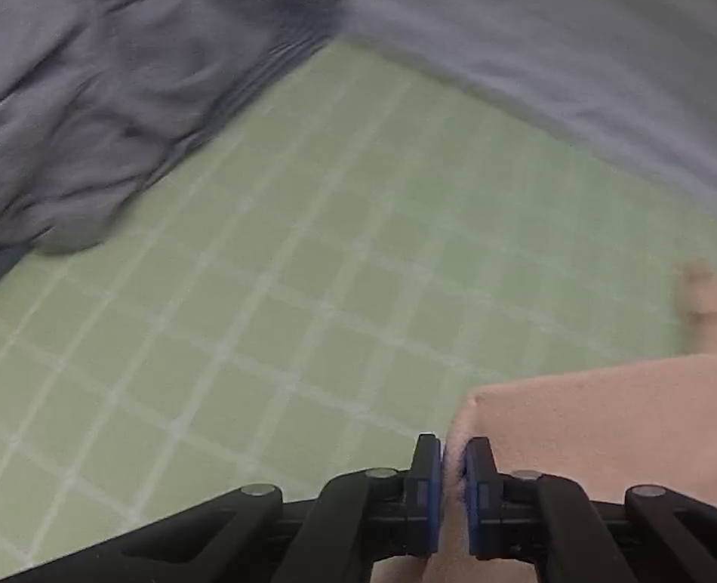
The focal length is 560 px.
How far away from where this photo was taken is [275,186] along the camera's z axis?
1.111 ft

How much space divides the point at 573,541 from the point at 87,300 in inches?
10.80

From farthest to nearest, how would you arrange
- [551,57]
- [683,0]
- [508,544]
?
1. [551,57]
2. [683,0]
3. [508,544]

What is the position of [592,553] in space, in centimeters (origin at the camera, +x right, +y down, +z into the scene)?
(3.2, 3.7, 6.8)

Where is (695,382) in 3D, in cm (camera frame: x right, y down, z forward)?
(11.2, 3.0, 16.2)

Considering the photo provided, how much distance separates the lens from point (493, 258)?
1.071ft

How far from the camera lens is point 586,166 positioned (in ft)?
1.28

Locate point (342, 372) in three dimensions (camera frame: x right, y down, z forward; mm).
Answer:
(-8, 39, 273)

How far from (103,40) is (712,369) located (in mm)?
387

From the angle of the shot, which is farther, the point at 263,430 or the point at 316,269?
the point at 316,269

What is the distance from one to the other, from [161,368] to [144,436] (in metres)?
0.04

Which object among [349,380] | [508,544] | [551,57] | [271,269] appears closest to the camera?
[508,544]

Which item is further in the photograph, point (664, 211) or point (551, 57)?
point (551, 57)

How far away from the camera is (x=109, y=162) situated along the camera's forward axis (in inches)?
12.27

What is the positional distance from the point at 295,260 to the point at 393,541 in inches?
8.97

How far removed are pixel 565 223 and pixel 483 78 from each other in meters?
0.16

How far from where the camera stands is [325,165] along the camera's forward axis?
1.164ft

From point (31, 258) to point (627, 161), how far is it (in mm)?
429

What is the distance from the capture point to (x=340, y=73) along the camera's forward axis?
1.370 feet

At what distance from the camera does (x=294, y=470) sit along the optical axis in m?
0.24

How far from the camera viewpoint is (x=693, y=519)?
2.93 inches

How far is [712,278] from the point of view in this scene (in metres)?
0.34

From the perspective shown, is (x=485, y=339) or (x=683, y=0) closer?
(x=485, y=339)
